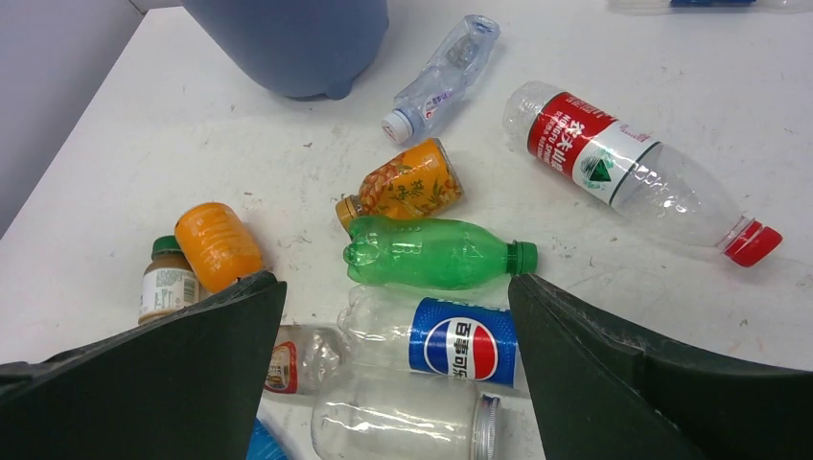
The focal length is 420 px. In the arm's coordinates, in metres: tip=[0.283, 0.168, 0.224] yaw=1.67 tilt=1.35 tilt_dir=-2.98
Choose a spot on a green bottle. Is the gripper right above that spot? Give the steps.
Green bottle: at (425, 253)
Spot straight below the gripper: (466, 358)
Offset right in the picture ~ -0.028 m
Offset up in the picture ~ 0.085 m
Picture right, in the arm's axes = (cos(yaw), sin(yaw)) = (cos(1.67), sin(1.67)) = (-0.099, 0.995)
Picture up, in the arm's axes = (-sin(yaw), cos(yaw)) = (-0.995, -0.099)
Move = offset right * picture right + offset up * picture up = -0.028 * (-0.099, 0.995) + 0.085 * (-0.995, -0.099) = (-0.082, -0.036) m
Goal = tip + move = (0.283, 0.168) + (-0.082, -0.036) = (0.201, 0.132) m
Length of the move = sqrt((-0.082)**2 + (-0.036)**2) = 0.090 m
Lined up (within 0.02 m)? 0.090 >= 0.02, so no
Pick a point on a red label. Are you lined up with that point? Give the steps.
Red label: at (569, 124)
Spot straight below the gripper: (466, 358)
Offset right in the picture ~ 0.099 m
Offset up in the picture ~ 0.179 m
Picture right, in the arm's axes = (cos(yaw), sin(yaw)) = (cos(1.67), sin(1.67)) = (-0.099, 0.995)
Picture up, in the arm's axes = (-sin(yaw), cos(yaw)) = (-0.995, -0.099)
Move = offset right * picture right + offset up * picture up = 0.099 * (-0.099, 0.995) + 0.179 * (-0.995, -0.099) = (-0.188, 0.081) m
Goal = tip + move = (0.283, 0.168) + (-0.188, 0.081) = (0.095, 0.249) m
Length of the move = sqrt((-0.188)**2 + 0.081**2) = 0.205 m
Lined up (within 0.02 m)? 0.205 >= 0.02, so no
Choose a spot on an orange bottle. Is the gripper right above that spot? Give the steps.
Orange bottle: at (219, 244)
Spot straight below the gripper: (466, 358)
Offset right in the picture ~ -0.229 m
Offset up in the picture ~ 0.116 m
Picture right, in the arm's axes = (cos(yaw), sin(yaw)) = (cos(1.67), sin(1.67)) = (-0.099, 0.995)
Picture up, in the arm's axes = (-sin(yaw), cos(yaw)) = (-0.995, -0.099)
Move = offset right * picture right + offset up * picture up = -0.229 * (-0.099, 0.995) + 0.116 * (-0.995, -0.099) = (-0.093, -0.239) m
Goal = tip + move = (0.283, 0.168) + (-0.093, -0.239) = (0.190, -0.071) m
Length of the move = sqrt((-0.093)**2 + (-0.239)**2) = 0.256 m
Lined up (within 0.02 m)? 0.256 >= 0.02, so no
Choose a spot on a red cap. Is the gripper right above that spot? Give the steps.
Red cap: at (757, 239)
Spot straight below the gripper: (466, 358)
Offset right in the picture ~ 0.204 m
Offset up in the picture ~ 0.069 m
Picture right, in the arm's axes = (cos(yaw), sin(yaw)) = (cos(1.67), sin(1.67)) = (-0.099, 0.995)
Picture up, in the arm's axes = (-sin(yaw), cos(yaw)) = (-0.995, -0.099)
Move = offset right * picture right + offset up * picture up = 0.204 * (-0.099, 0.995) + 0.069 * (-0.995, -0.099) = (-0.089, 0.196) m
Goal = tip + move = (0.283, 0.168) + (-0.089, 0.196) = (0.194, 0.364) m
Length of the move = sqrt((-0.089)**2 + 0.196**2) = 0.215 m
Lined up (within 0.02 m)? 0.215 >= 0.02, so no
